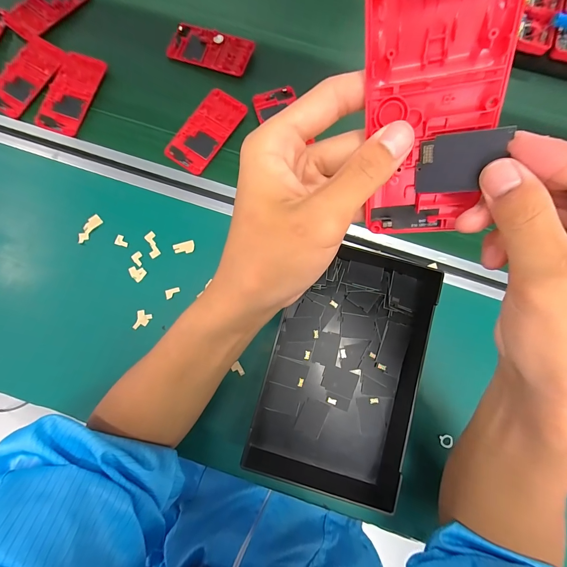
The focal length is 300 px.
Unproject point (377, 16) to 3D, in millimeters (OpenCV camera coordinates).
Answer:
(42, -119, 132)

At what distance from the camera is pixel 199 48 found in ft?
1.451

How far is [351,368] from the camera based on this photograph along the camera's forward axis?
0.356 metres

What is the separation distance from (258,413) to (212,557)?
0.537 ft

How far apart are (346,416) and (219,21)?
0.628 meters

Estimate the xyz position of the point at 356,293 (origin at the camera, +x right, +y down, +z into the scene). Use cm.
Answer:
(9.0, 1.2, 36.2)

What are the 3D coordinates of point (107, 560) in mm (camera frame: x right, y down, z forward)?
(-122, 192, 206)

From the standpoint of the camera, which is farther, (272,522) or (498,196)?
(272,522)

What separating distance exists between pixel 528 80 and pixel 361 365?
496mm

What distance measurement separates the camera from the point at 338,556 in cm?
37.7

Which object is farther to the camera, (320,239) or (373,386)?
(373,386)

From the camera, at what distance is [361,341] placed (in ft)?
1.177

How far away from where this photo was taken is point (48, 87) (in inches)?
16.83

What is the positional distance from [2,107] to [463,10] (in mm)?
583

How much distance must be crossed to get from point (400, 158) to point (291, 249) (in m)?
0.072

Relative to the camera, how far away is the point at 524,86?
0.449 m

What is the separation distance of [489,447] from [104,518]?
10.96 inches

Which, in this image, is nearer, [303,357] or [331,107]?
[331,107]

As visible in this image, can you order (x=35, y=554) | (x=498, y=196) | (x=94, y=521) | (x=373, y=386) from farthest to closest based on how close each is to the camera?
(x=373, y=386) > (x=94, y=521) > (x=35, y=554) > (x=498, y=196)

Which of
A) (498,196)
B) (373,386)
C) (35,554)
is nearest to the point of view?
(498,196)

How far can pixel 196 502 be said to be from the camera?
1.237ft

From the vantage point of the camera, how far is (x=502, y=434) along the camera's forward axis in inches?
7.77

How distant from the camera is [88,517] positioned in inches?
8.02
